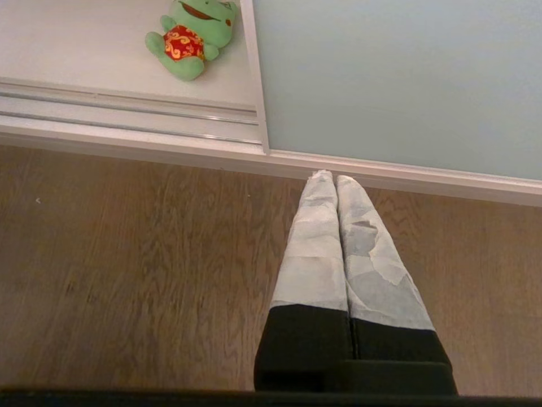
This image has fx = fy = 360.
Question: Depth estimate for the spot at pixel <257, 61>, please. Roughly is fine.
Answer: approximately 44 centimetres

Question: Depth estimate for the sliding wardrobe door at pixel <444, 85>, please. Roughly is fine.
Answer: approximately 43 centimetres

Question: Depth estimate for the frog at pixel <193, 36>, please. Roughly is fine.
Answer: approximately 66 centimetres

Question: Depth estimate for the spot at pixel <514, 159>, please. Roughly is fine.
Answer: approximately 56 centimetres

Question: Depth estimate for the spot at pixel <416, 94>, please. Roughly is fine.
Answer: approximately 45 centimetres

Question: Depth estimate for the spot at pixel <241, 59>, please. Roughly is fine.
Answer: approximately 71 centimetres

